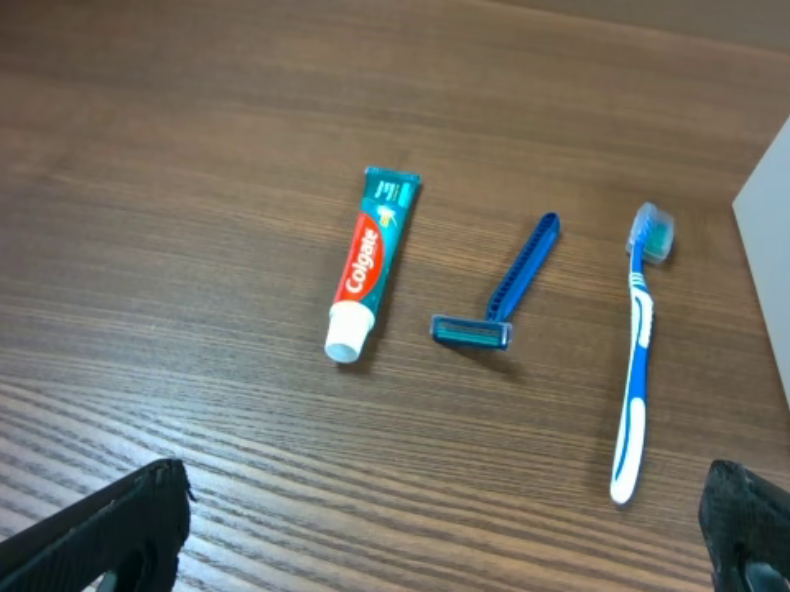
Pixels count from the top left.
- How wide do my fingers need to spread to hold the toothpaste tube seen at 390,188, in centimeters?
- Close to 2.2 cm.
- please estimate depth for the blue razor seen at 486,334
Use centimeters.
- About 25.8 cm.
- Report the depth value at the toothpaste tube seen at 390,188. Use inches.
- 12.6 in.
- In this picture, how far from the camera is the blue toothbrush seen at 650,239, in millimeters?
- 314 mm, roughly.
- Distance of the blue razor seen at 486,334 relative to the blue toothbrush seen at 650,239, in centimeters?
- Roughly 12.7 cm.
